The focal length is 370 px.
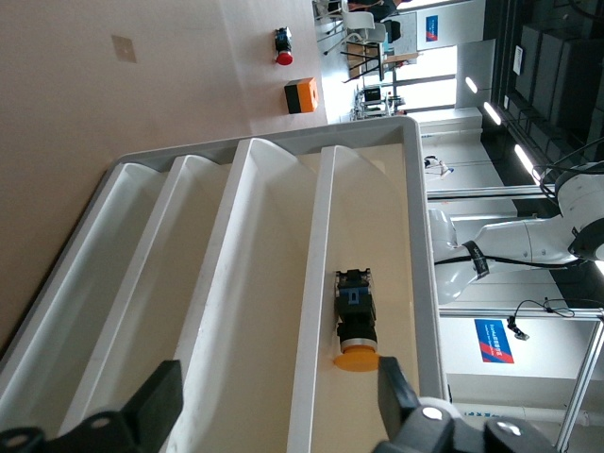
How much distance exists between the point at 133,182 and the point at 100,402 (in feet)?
0.650

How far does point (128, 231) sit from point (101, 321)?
8.1cm

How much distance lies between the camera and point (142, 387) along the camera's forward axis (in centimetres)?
12.7

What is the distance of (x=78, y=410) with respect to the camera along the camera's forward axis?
0.703 feet

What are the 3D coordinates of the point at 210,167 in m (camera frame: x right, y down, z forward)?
(-0.085, -0.057, 0.329)

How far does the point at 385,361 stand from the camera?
5.65 inches

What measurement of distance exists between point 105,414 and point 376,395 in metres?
0.191

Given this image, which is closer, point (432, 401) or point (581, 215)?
point (432, 401)

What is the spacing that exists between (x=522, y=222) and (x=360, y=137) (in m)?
0.488

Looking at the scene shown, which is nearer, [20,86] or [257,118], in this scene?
[20,86]

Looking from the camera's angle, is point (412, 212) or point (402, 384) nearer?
point (402, 384)

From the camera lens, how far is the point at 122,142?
368 millimetres

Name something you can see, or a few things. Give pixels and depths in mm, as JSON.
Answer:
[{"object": "button", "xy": [357, 327], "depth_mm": 256}]

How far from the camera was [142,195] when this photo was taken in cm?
34.9

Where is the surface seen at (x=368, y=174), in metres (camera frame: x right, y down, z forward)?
(0.052, -0.046, 0.297)

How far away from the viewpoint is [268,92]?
2.571 ft

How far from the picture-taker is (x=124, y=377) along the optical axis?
0.239 m

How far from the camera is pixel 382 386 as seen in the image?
140 mm
